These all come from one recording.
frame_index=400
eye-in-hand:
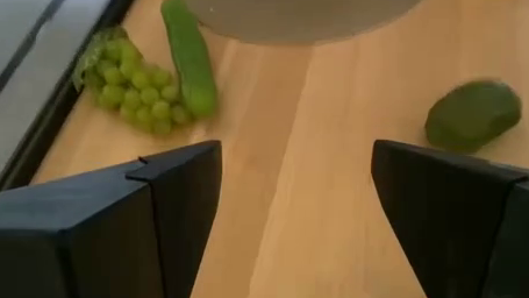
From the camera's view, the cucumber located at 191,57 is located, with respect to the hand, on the left.
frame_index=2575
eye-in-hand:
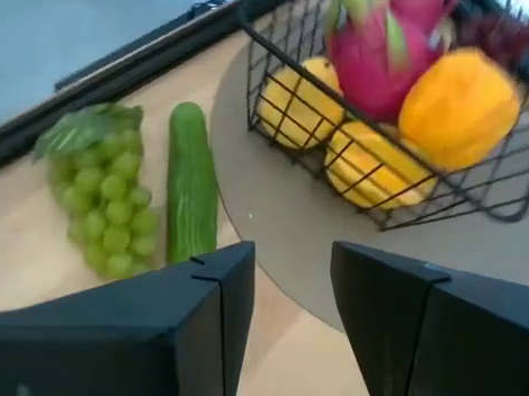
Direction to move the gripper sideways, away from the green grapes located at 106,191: right.
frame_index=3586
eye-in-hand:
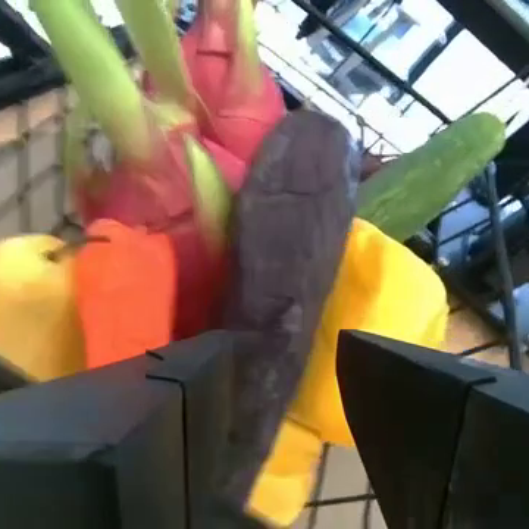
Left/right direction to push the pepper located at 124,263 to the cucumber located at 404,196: right.
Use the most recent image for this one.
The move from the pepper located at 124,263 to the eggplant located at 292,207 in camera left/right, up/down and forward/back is 57 millimetres to the right, 19 millimetres up and 4 millimetres forward.
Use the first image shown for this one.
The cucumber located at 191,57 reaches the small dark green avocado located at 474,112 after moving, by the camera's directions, 239 millimetres to the right, 52 millimetres down and 84 millimetres back.
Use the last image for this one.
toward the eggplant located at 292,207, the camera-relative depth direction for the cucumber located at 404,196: closer
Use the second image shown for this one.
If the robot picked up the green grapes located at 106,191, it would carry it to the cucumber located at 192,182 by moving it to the right in the frame.
